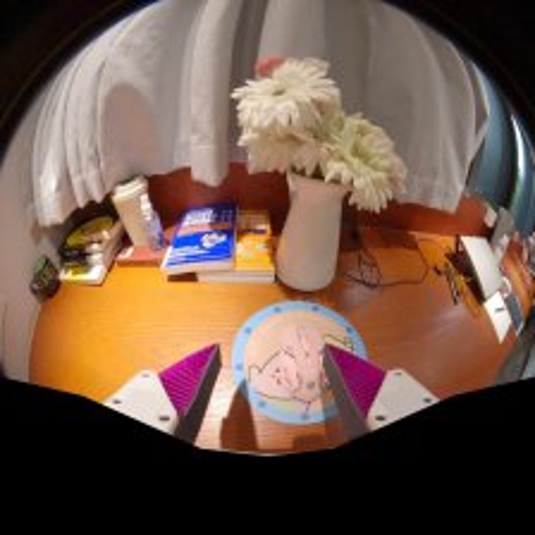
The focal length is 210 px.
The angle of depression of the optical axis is 46°.
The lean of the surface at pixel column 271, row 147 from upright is 16°.
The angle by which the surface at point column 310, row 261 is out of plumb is 14°.
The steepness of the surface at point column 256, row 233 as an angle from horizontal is 2°.
